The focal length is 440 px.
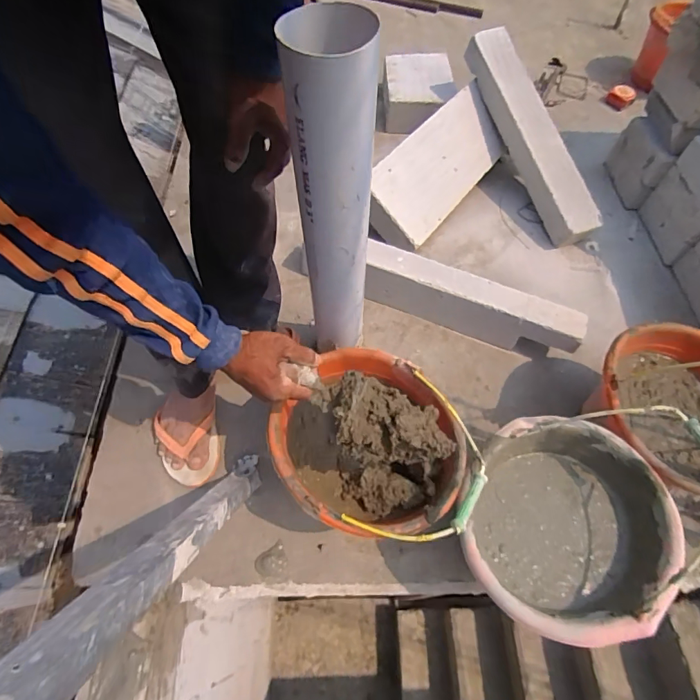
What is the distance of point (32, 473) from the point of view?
125.3 cm

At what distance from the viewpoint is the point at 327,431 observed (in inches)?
28.27

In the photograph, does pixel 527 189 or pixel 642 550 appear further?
pixel 527 189

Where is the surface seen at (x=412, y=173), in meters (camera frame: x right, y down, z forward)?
(0.153, -0.432, 1.074)

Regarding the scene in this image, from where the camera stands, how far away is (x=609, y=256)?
1.199 m

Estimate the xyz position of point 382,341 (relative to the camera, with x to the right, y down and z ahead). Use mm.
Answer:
(71, -19, 952)

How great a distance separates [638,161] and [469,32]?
44.69 inches

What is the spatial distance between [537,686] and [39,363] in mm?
2516

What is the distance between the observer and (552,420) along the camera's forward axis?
64.9 cm

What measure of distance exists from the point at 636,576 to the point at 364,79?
2.246 feet

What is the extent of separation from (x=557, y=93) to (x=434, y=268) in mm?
1092

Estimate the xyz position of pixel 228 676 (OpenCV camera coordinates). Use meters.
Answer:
(-0.383, 1.028, 1.385)

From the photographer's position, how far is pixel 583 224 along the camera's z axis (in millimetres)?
1068

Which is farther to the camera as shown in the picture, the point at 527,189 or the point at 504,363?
the point at 527,189

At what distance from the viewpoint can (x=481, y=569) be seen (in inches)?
21.92

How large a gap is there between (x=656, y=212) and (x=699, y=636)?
1851 mm

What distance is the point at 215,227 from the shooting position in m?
0.718

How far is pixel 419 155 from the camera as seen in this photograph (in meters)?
1.098

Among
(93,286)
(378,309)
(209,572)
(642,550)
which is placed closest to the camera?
(93,286)

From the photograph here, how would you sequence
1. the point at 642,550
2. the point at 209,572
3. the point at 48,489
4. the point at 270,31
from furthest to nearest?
the point at 48,489 → the point at 209,572 → the point at 642,550 → the point at 270,31

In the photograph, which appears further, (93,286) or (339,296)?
(339,296)

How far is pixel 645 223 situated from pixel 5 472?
1.871 m

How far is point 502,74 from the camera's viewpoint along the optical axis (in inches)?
45.60
